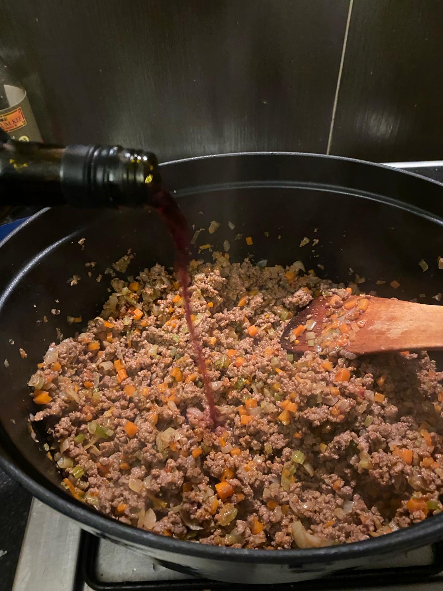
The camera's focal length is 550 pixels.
Check the length of the diced onion at x=306, y=537. (in meters) approximately 0.020m
Let me know the depth of the diced onion at x=306, y=537. (in meters) approximately 0.268m
